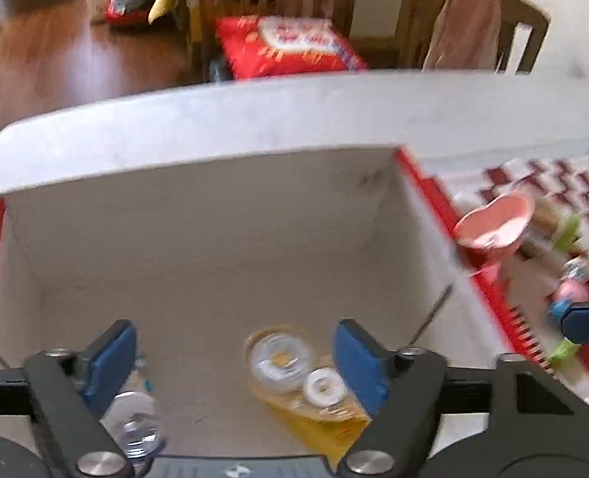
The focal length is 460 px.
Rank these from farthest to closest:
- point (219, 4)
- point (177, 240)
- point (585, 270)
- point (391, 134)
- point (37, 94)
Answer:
point (37, 94) > point (219, 4) > point (391, 134) > point (585, 270) > point (177, 240)

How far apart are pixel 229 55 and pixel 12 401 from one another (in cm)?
112.5

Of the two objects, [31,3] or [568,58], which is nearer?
[568,58]

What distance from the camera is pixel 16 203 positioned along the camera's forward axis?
257 millimetres

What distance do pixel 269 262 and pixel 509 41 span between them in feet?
3.591

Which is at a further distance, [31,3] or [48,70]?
[31,3]

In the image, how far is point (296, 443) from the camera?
279mm

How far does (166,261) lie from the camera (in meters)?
0.337

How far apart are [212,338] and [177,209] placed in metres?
0.095

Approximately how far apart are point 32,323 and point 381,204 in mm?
276

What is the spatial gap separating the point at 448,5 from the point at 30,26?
8.073 ft

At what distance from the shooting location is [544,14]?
0.990 metres

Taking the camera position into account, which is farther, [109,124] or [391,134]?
[391,134]

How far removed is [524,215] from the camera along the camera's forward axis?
1.235ft

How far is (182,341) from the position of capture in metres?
0.315

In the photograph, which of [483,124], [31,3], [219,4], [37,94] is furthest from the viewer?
[31,3]

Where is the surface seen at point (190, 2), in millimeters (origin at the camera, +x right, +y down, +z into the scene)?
(-406, -971, 1667)

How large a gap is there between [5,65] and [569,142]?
96.22 inches

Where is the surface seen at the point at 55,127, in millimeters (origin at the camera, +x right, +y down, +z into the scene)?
(-269, -126, 459)

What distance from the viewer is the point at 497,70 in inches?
44.28

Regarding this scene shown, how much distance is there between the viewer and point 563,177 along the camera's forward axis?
50.4cm

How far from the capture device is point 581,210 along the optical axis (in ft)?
1.529

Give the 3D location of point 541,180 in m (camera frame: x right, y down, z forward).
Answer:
(0.292, -0.064, 0.479)
